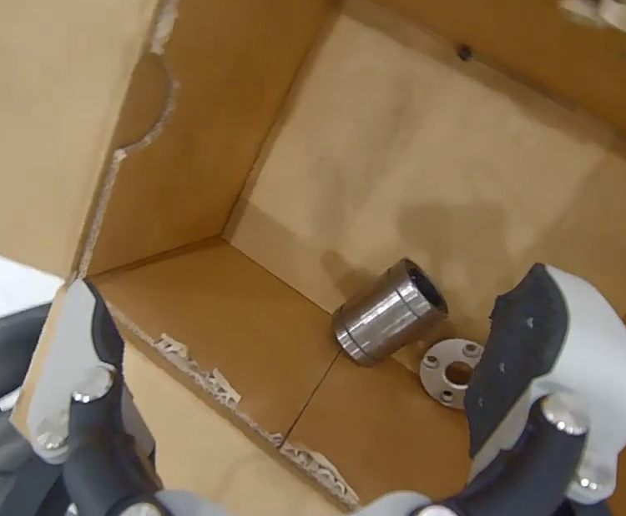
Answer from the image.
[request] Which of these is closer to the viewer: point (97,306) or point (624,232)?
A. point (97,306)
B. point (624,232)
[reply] A. point (97,306)
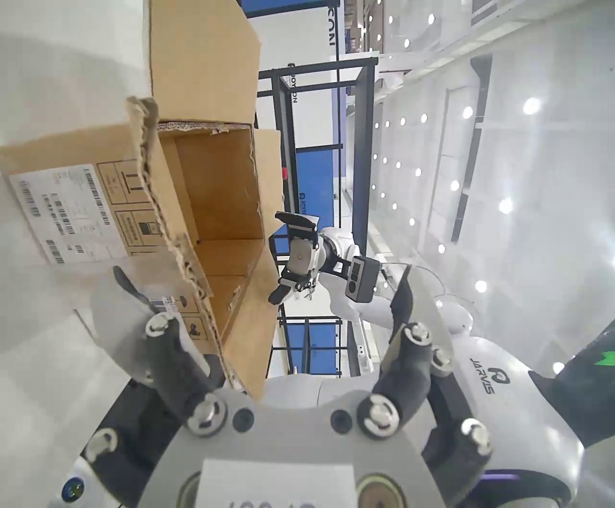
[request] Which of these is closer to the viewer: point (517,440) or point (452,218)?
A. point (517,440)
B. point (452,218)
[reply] A. point (517,440)
